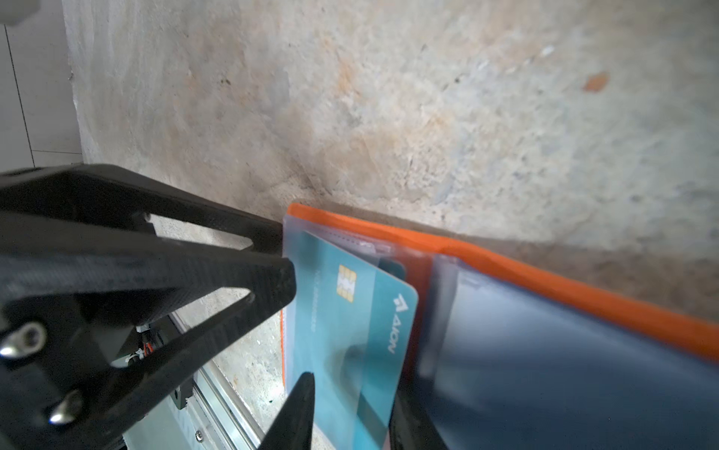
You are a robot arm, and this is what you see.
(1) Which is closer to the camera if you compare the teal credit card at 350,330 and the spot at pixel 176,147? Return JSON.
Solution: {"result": "teal credit card at 350,330"}
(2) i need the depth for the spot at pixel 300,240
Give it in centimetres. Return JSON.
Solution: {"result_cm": 10.3}
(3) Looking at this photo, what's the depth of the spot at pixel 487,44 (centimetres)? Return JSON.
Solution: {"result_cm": 6.3}
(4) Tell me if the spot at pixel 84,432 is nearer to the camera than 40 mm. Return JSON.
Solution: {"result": false}
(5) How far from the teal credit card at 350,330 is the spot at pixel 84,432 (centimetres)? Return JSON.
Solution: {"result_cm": 7.6}
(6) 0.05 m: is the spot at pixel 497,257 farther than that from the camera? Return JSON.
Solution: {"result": true}
